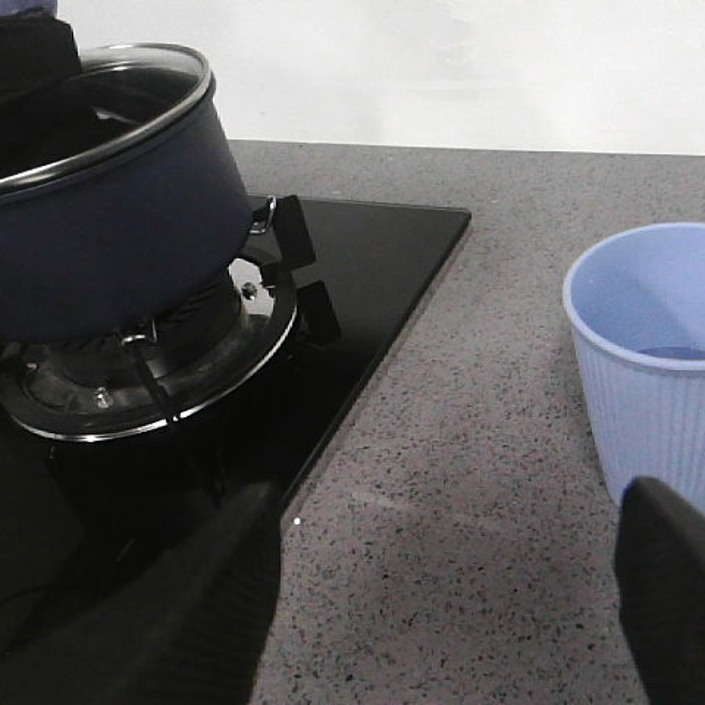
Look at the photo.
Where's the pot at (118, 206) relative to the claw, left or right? Left.
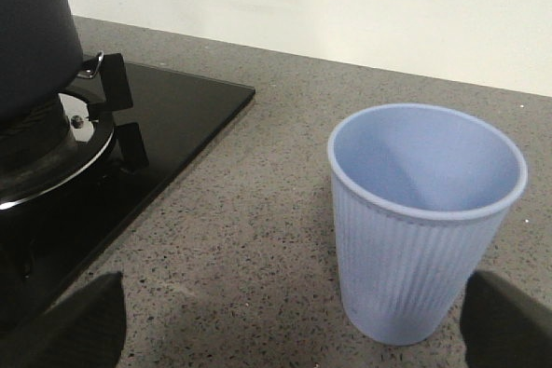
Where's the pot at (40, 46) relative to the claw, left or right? Left.
